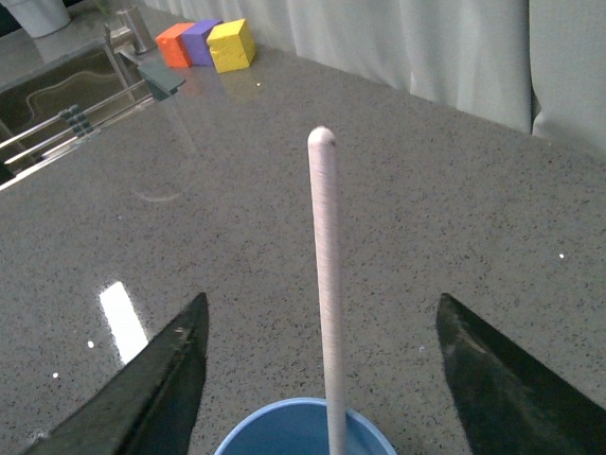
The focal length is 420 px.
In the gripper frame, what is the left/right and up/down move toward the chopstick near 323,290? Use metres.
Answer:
Right 0.006 meters / down 0.021 meters
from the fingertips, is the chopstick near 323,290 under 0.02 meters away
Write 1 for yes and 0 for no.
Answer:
0
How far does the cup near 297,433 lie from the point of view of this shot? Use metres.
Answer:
About 0.210 meters
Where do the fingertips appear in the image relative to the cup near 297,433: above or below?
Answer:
Above
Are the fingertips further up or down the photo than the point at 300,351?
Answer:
Up
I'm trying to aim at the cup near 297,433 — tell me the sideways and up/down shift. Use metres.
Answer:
Left 0.000 meters / down 0.133 meters
